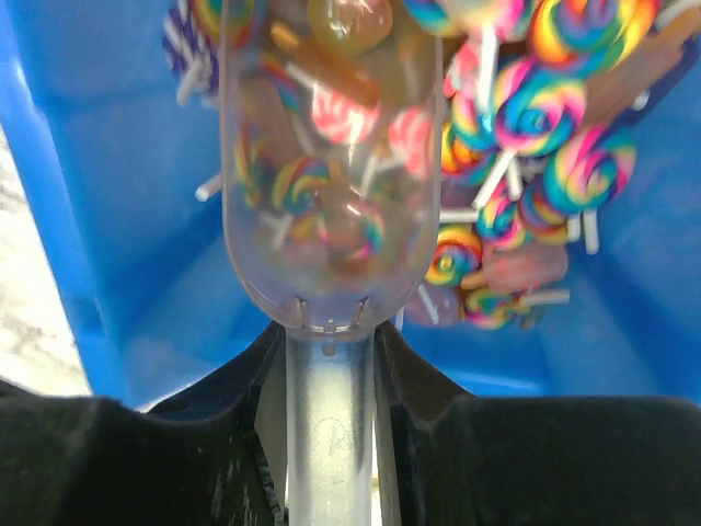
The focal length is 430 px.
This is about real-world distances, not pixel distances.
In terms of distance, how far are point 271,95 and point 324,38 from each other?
0.070ft

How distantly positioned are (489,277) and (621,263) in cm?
4.5

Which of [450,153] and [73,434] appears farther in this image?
[450,153]

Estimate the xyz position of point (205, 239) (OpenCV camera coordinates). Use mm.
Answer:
(-50, -9, 144)

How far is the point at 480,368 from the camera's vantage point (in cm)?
16.6

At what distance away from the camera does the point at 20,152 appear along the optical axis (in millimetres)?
79

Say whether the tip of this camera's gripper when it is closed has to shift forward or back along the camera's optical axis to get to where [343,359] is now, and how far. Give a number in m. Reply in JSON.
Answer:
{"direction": "back", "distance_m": 0.027}

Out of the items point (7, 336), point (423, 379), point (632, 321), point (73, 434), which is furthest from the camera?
point (7, 336)

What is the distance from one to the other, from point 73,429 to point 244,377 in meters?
0.06

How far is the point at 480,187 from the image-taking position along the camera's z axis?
0.462 ft

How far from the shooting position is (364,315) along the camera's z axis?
0.399ft

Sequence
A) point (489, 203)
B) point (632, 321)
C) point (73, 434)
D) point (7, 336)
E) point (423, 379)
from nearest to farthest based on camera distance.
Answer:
point (73, 434), point (423, 379), point (632, 321), point (489, 203), point (7, 336)

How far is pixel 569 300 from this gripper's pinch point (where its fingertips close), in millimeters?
82

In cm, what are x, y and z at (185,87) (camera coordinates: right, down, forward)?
(-4.8, -5.1, 12.1)

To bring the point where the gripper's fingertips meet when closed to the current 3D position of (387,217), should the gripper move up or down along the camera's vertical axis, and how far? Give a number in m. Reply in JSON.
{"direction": "up", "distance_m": 0.033}

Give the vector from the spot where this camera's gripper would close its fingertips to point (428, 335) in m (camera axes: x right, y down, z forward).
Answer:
(0.037, 0.010, 0.030)

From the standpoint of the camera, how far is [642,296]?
0.11m

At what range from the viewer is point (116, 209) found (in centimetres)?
9.8

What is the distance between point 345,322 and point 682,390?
0.08 meters

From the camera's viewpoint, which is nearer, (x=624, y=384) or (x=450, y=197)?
(x=624, y=384)

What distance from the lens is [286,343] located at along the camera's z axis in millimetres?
115

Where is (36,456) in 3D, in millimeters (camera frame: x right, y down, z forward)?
(-23, 14, 31)

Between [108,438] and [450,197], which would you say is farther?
[450,197]

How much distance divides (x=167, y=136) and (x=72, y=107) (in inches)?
1.34

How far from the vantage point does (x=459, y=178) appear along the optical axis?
0.14 meters

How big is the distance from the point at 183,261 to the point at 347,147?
2.40 inches

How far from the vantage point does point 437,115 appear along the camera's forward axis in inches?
4.94
